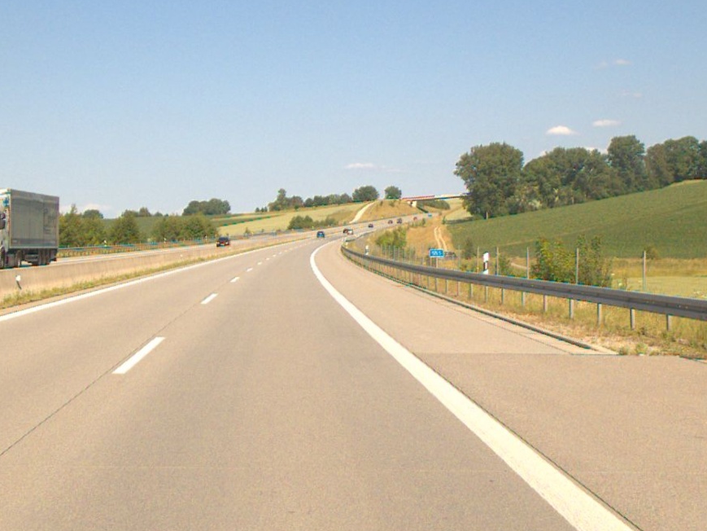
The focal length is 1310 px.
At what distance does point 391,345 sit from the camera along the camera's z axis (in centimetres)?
2046

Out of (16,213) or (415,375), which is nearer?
(415,375)

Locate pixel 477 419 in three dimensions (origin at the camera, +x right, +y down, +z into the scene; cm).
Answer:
(112, 133, 1198)

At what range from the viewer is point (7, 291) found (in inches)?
1258

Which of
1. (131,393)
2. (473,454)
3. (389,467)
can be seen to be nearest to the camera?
(389,467)

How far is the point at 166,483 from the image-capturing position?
855 centimetres

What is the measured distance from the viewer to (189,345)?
19.8 m

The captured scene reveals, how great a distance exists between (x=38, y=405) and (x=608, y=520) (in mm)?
6551

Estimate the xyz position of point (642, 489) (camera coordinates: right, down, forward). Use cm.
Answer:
(186, 138, 858)

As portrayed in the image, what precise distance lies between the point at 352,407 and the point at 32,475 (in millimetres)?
4518

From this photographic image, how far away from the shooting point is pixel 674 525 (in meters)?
7.41

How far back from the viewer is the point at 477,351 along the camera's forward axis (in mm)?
19709

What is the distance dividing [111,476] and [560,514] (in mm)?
2982

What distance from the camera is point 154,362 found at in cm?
1719

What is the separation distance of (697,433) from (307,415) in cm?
341

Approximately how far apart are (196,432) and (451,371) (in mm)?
6236

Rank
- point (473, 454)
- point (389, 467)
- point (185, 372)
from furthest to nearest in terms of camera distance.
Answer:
point (185, 372) → point (473, 454) → point (389, 467)

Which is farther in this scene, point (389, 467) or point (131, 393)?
point (131, 393)

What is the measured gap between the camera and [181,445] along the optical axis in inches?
398

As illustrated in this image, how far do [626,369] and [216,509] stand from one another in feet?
33.8

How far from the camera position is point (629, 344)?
818 inches

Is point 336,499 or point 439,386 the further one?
point 439,386

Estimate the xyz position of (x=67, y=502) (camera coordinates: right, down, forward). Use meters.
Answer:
(-1.71, 1.35, 7.83)
